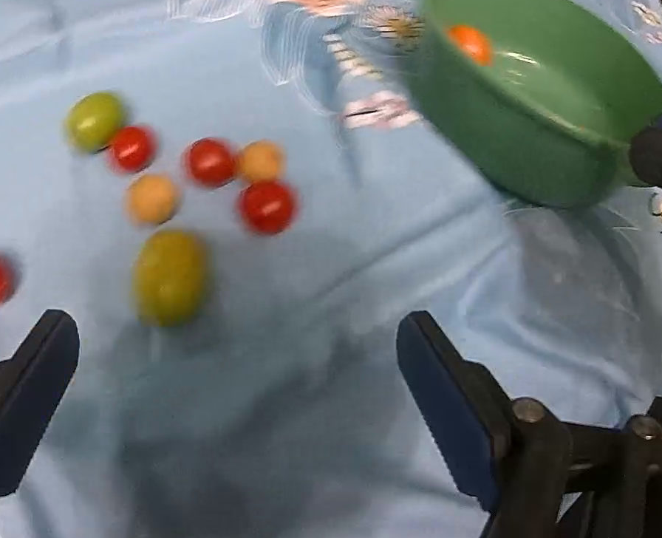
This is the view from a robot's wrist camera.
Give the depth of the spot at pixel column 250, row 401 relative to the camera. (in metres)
0.184 meters
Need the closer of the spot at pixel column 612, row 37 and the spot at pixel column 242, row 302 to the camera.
the spot at pixel column 242, row 302
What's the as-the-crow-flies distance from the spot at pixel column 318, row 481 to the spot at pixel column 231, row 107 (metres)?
0.224 meters
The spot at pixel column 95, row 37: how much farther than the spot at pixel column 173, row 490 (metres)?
0.102 meters
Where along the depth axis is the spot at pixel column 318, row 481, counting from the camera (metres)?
0.170 meters
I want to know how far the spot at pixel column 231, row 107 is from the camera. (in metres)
0.273 meters
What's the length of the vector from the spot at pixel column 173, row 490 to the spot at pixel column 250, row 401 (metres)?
0.050 meters
